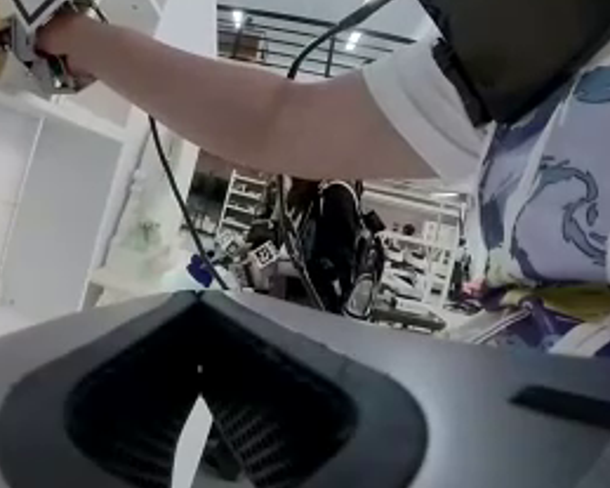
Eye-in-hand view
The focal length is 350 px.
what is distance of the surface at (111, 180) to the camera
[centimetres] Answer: 71.6 centimetres
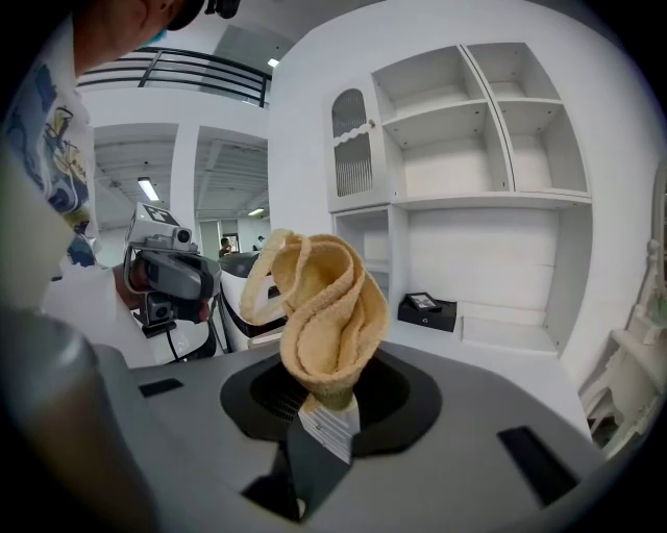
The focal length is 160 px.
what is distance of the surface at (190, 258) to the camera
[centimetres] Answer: 16.3 centimetres
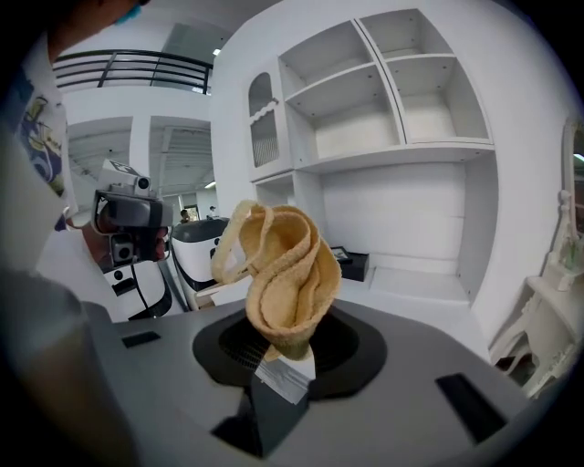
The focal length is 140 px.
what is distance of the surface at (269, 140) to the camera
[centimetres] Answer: 58.0 centimetres
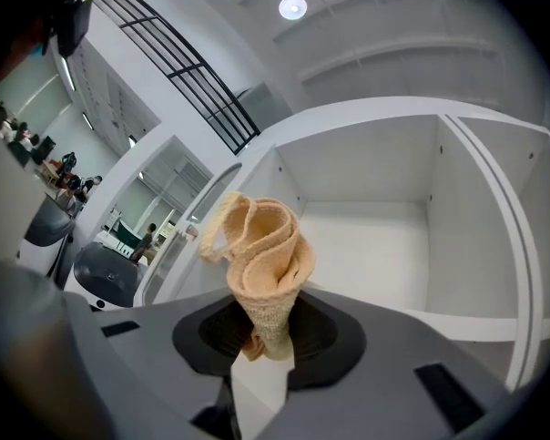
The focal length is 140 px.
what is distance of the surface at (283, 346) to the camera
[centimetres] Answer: 9.1 centimetres
